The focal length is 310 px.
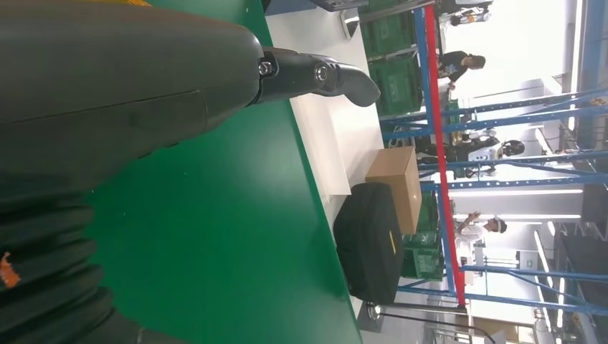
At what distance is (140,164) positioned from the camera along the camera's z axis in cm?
31.5
